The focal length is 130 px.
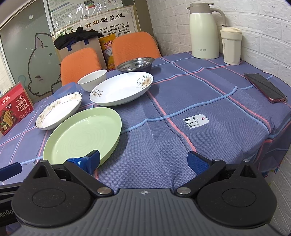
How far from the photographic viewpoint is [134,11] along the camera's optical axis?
109.5 cm

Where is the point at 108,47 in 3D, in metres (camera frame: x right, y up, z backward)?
(-0.368, 0.705, -1.187)

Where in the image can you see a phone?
(264, 88)

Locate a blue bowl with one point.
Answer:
(64,90)

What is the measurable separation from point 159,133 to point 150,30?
1447 mm

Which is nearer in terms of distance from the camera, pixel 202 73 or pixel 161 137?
pixel 161 137

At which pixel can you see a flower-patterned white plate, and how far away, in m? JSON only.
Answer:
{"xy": [122, 88], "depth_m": 0.399}

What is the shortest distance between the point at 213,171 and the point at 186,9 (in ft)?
2.901

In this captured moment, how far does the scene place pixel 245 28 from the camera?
1.043ft

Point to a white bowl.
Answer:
[92, 80]

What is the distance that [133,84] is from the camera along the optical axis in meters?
0.395

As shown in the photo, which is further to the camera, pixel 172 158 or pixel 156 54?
pixel 156 54

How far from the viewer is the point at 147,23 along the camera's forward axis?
3.978 ft

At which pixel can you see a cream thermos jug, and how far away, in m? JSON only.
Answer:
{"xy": [204, 31], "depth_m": 0.425}

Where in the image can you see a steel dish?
(136, 64)

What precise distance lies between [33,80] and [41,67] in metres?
0.209

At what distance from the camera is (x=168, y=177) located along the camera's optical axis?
0.512ft

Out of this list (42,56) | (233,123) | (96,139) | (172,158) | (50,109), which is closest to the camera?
(172,158)

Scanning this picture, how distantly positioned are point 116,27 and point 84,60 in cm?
61.8

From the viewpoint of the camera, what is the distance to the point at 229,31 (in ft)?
1.082

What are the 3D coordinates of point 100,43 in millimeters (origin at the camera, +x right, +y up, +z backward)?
(-449, 747, -1160)

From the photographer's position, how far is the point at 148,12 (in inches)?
44.49

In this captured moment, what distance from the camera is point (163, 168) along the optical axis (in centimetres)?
16.7
